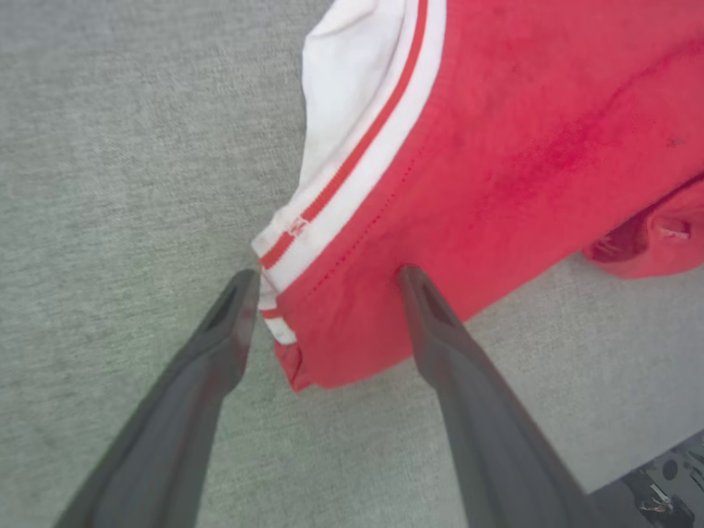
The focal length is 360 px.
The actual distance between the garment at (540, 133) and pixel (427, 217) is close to 49 millimetres.
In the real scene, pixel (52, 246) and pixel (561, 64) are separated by 175 millimetres, point to point.
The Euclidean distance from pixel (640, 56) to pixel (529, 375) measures 123 millimetres.
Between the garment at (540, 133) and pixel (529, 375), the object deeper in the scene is pixel (529, 375).
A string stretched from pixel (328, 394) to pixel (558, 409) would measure 100 millimetres.
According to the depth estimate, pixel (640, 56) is 117 millimetres from the camera.
